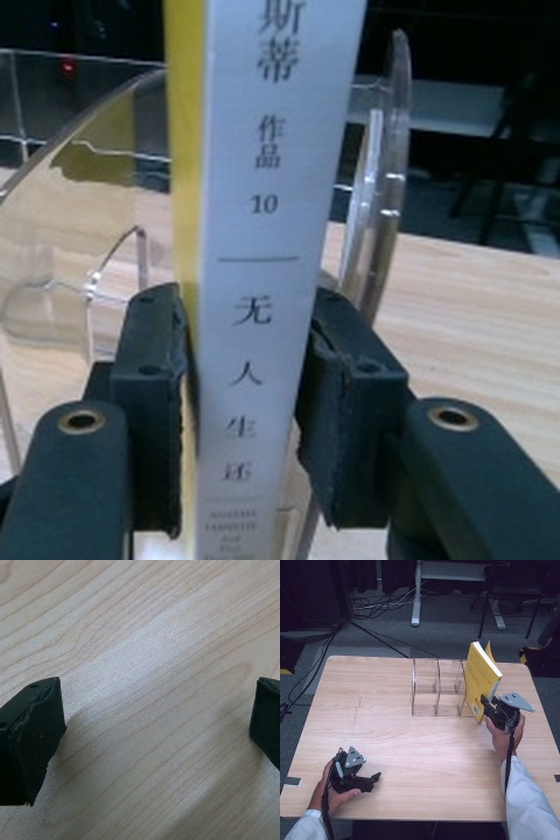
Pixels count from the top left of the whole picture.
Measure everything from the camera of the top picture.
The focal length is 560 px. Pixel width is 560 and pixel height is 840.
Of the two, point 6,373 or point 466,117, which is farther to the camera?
point 466,117

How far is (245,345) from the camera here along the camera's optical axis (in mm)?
76

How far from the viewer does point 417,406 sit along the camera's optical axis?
0.07m

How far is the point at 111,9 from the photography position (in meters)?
1.40

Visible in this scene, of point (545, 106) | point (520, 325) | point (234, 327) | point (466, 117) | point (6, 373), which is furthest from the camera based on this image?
point (466, 117)

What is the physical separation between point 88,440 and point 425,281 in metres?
0.30

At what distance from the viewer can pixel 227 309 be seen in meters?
0.07

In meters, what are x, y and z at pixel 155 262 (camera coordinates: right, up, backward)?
(-0.056, 0.008, -0.247)

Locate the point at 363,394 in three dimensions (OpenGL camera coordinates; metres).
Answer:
(0.010, -0.014, -0.073)

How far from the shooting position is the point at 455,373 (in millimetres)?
277

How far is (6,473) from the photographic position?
19.5cm

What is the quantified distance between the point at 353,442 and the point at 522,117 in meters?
1.56

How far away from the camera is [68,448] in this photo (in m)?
0.06

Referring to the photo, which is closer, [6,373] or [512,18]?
[6,373]

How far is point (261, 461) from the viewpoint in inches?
3.39

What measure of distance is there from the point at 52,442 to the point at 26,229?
8.6 cm

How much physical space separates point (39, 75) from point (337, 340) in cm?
21.1

